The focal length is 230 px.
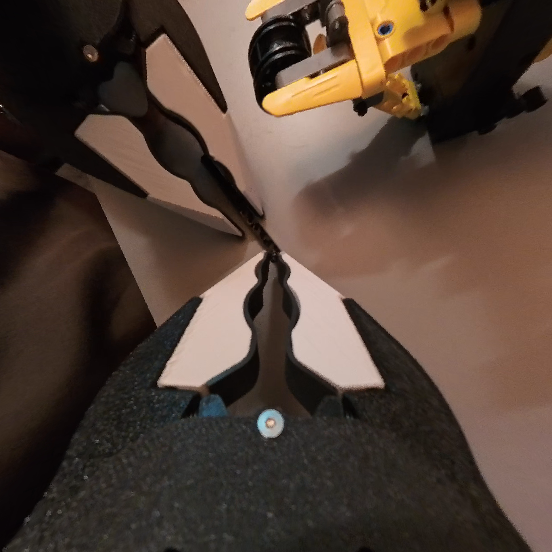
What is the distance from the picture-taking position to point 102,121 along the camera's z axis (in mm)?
116

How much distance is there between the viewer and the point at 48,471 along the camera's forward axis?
0.548 ft

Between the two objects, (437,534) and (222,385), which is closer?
(437,534)

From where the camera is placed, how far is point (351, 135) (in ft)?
0.525

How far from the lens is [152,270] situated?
0.654ft

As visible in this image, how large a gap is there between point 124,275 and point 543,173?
12.16 inches

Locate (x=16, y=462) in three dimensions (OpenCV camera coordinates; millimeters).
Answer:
(-169, 122, 151)

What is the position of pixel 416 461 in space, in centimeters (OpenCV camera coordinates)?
(2.8, 3.7, 4.6)

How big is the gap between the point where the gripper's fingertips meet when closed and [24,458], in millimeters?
216

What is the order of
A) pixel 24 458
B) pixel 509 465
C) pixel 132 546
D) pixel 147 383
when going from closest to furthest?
pixel 132 546
pixel 147 383
pixel 509 465
pixel 24 458

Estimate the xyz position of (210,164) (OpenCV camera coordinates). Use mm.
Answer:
(-53, -88, 184)

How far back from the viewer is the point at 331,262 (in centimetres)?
15.9

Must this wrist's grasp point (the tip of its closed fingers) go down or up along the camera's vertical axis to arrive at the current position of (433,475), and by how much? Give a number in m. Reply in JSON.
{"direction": "down", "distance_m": 0.053}

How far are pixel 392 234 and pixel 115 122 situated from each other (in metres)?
0.168

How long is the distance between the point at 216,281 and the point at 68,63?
0.441 feet

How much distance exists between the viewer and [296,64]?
9.6 cm

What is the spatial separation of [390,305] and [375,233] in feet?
0.155

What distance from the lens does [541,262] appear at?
5.02 inches

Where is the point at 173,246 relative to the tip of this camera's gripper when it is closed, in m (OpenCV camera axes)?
(-0.086, -0.011, 0.042)

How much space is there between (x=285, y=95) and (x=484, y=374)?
0.585 feet

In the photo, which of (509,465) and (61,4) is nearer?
(61,4)

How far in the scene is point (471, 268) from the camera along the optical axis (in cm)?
13.7

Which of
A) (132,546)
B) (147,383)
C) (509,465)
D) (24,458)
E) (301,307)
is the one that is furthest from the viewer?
(24,458)

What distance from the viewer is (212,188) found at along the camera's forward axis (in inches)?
7.37

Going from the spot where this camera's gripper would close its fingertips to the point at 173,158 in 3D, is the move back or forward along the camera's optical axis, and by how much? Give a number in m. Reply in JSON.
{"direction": "forward", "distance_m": 0.046}

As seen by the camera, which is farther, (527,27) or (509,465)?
(509,465)

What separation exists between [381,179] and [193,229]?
0.145 m
